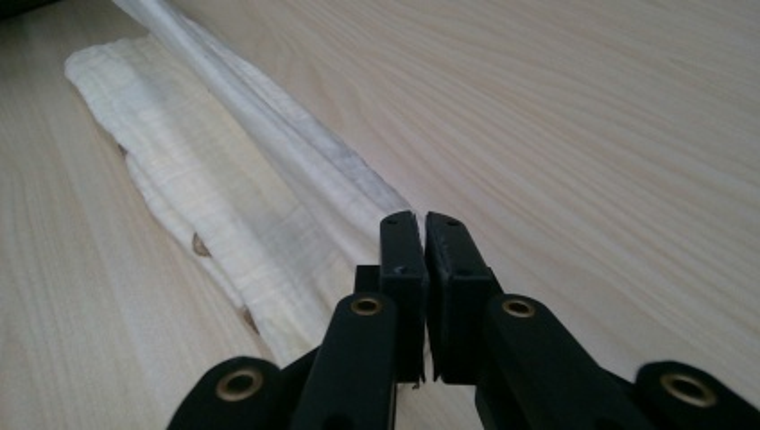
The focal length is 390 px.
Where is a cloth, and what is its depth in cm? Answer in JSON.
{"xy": [264, 196], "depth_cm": 19.0}
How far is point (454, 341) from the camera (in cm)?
7.4
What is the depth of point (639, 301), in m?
0.150
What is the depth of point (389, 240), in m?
0.088
